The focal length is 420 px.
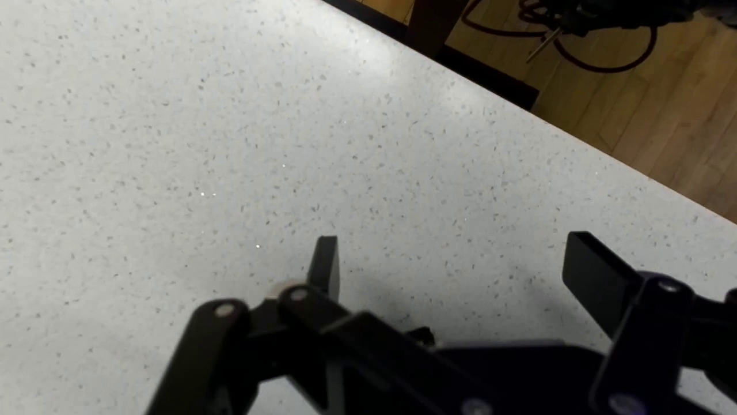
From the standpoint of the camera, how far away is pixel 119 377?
10.56 inches

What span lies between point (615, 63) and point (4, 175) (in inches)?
49.72

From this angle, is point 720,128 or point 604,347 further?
point 720,128

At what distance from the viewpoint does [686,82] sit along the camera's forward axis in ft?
3.653

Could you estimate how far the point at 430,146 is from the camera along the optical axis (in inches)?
9.99

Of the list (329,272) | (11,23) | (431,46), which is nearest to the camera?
(329,272)

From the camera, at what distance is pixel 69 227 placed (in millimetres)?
260

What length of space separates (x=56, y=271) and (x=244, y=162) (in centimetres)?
13.7

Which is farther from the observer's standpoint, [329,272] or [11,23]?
[11,23]

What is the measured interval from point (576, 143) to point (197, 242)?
0.784ft

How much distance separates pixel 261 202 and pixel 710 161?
1305 millimetres

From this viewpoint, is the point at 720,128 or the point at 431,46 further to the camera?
the point at 720,128

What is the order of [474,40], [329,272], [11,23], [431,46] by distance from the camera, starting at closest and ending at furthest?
[329,272], [11,23], [431,46], [474,40]

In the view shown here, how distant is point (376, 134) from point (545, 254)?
127mm

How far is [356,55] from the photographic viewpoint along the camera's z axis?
249mm

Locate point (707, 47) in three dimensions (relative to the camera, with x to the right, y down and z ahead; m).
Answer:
(0.884, -0.409, 1.107)

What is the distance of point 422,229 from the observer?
0.848 ft

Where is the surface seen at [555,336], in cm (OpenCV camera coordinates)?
(11.5, 8.4, 26.4)

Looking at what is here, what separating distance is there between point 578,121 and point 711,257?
970 millimetres

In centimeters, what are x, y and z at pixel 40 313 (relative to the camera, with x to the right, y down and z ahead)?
(-20.9, 7.0, 26.5)

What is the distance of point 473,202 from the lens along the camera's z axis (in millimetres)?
257

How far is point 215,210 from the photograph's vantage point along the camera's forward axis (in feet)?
0.847

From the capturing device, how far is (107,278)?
262 mm
